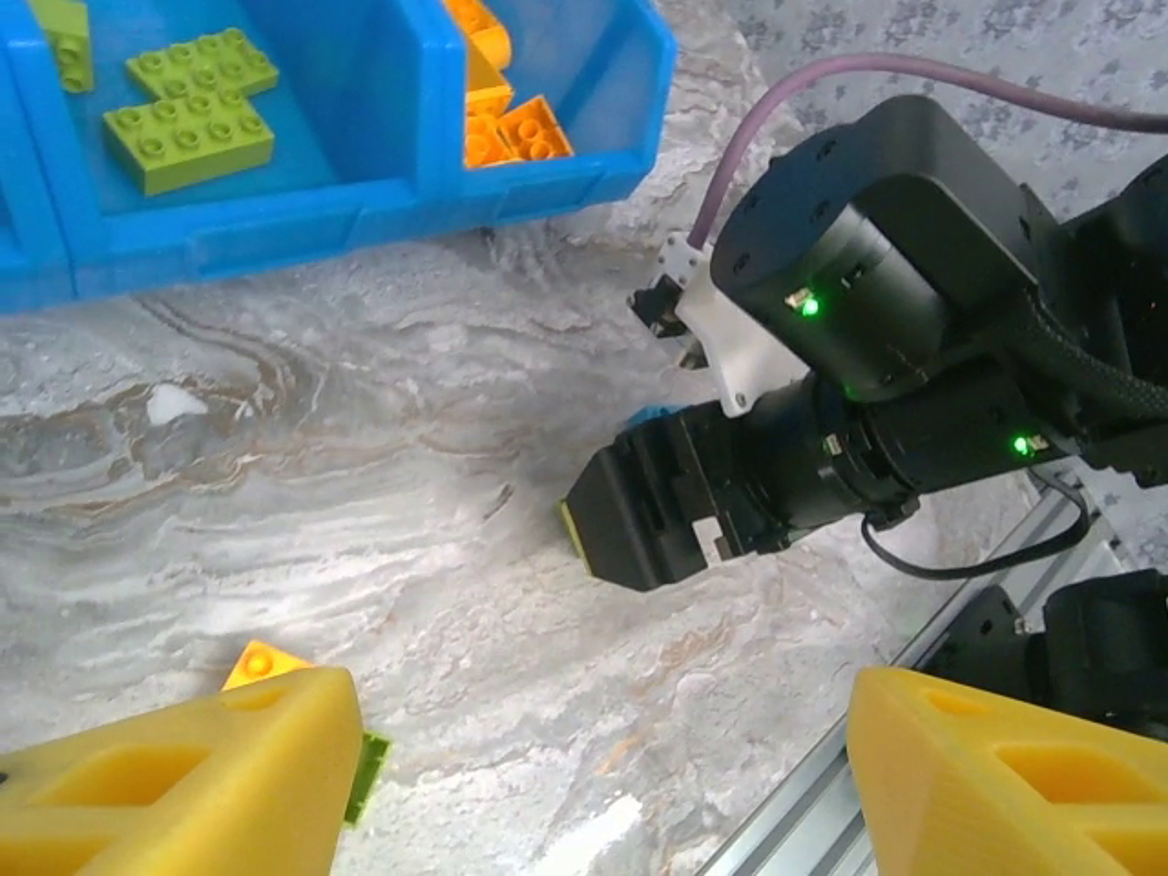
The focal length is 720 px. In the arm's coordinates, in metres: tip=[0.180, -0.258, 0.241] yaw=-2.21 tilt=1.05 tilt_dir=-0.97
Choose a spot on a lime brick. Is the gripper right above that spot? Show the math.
Lime brick: pixel (172, 145)
Spot straight below the gripper: (303, 789)
Offset right in the image ≈ -0.113 m
Offset up in the image ≈ 0.256 m
Image right, in the arm's axes = (cos(yaw), sin(yaw)) = (cos(-2.21), sin(-2.21)) = (-0.597, -0.803)
Image up, in the arm's axes = (-sin(yaw), cos(yaw)) = (0.803, -0.597)
Move = offset right × image right + offset up × image up = -0.113 × (-0.597, -0.803) + 0.256 × (0.803, -0.597) = (0.273, -0.062) m
Goal = tip + move = (0.180, -0.258) + (0.273, -0.062) = (0.453, -0.320) m
Distance to move = √(0.273² + (-0.062)²) = 0.280 m
Lined up (within 0.02 m)? 0.280 ≥ 0.02, so no
